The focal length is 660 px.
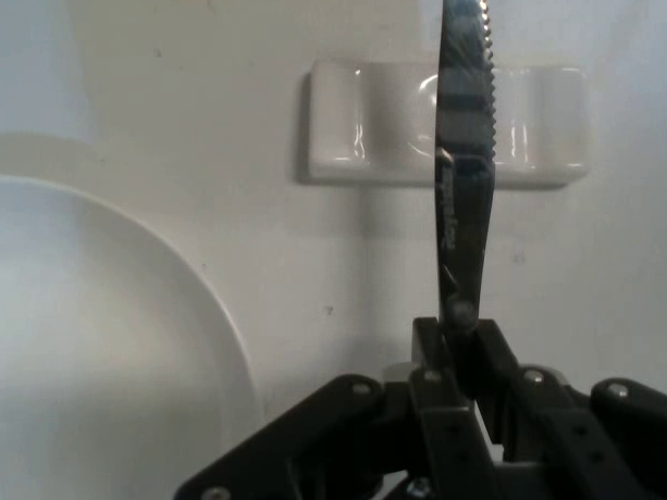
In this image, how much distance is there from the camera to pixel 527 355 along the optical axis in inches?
9.79

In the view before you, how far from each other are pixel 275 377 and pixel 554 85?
14.7cm

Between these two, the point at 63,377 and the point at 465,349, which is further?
the point at 63,377

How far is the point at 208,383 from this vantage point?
0.232 meters

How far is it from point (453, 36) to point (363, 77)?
8.1 centimetres

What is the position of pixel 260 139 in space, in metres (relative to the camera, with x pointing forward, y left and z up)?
(0.246, 0.027, 0.041)

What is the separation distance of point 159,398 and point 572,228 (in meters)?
0.165

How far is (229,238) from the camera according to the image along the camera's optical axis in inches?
9.62

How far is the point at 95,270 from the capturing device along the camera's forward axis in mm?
233

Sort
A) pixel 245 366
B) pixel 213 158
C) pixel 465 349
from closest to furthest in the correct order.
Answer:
pixel 465 349 → pixel 245 366 → pixel 213 158

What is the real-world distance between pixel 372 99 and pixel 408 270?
2.54 inches

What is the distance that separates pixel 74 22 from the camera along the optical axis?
0.244 metres

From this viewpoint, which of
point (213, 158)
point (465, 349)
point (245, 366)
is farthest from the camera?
point (213, 158)

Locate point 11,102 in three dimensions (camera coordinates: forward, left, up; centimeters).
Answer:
(24.2, 11.7, 5.4)

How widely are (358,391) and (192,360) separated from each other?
4.42 inches

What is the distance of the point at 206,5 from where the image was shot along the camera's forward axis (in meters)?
0.246

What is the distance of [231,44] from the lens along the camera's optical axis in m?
0.246

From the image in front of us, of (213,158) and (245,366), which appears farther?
(213,158)

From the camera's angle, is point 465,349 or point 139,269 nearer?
point 465,349

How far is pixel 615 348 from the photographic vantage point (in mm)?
250

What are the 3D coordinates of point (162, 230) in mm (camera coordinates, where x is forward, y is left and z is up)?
(243, 63, 7)

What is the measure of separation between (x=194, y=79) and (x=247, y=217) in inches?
2.16

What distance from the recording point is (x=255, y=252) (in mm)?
245
